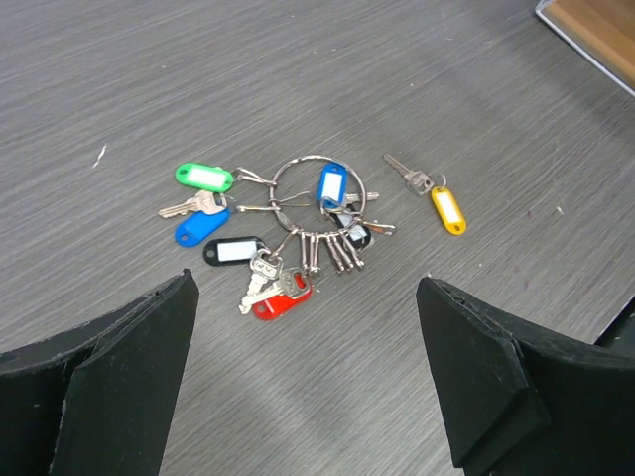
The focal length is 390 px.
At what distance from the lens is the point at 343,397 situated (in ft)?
0.90

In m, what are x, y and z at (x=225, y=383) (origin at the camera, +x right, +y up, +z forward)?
(-0.064, -0.099, 0.268)

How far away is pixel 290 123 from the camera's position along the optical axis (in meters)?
0.36

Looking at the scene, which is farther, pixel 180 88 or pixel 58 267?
pixel 180 88

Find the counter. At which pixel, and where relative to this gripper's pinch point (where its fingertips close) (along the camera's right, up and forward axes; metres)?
(119, 79), offset (-0.181, 0.167, 0.209)

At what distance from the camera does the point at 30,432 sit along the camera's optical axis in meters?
0.06

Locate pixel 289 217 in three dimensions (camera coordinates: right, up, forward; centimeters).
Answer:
(-2.4, 1.9, 32.6)

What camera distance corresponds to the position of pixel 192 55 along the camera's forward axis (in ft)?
1.26

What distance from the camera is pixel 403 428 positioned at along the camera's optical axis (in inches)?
10.71

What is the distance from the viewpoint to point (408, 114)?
39.1 cm

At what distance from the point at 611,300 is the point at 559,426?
1.136 feet

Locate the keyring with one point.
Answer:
[307, 158]

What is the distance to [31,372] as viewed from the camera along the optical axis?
0.06 metres

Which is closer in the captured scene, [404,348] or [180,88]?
[404,348]

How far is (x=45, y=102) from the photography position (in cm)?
33.8

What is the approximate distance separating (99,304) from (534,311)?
1.117ft

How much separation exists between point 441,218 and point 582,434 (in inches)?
11.63

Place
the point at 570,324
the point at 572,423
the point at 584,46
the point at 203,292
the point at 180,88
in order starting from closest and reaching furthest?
the point at 572,423
the point at 203,292
the point at 570,324
the point at 180,88
the point at 584,46

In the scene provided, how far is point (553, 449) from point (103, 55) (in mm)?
443
